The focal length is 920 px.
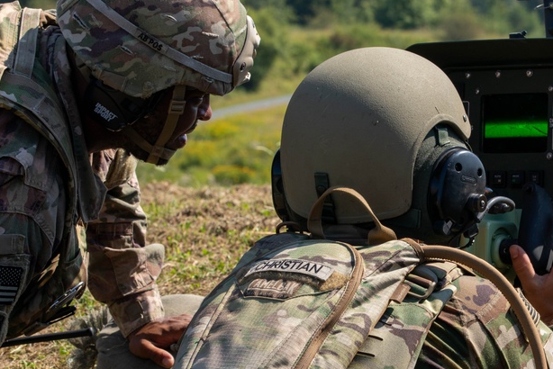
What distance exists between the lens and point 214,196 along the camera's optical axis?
8.10m

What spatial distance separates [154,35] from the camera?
10.9ft

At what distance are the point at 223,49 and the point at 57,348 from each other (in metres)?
2.78

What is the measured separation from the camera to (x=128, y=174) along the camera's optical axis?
4467mm

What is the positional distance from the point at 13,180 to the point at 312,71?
3.41 ft

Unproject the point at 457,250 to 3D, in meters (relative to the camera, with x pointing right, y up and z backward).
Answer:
(0.50, -0.18, -2.53)

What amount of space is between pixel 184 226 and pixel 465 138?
173 inches

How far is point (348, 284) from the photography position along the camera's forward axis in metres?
2.34

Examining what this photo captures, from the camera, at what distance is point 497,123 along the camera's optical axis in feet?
14.0

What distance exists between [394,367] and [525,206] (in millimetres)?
1761

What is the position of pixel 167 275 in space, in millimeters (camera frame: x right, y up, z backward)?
(-722, -605, -6174)

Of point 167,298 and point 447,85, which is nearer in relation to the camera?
point 447,85

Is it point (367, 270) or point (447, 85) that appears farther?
point (447, 85)

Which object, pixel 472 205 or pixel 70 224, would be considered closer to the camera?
pixel 472 205

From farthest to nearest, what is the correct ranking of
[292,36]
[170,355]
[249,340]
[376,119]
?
1. [292,36]
2. [170,355]
3. [376,119]
4. [249,340]

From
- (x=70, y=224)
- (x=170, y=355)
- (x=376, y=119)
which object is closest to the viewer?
(x=376, y=119)

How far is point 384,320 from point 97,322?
297cm

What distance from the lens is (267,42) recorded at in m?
59.5

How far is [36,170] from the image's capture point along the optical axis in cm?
308

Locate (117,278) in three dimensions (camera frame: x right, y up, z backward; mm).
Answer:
(-770, -457, -4551)

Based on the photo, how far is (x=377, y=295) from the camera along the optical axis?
2.37 meters

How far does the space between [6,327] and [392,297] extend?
1363 mm

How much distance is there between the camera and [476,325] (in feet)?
8.00
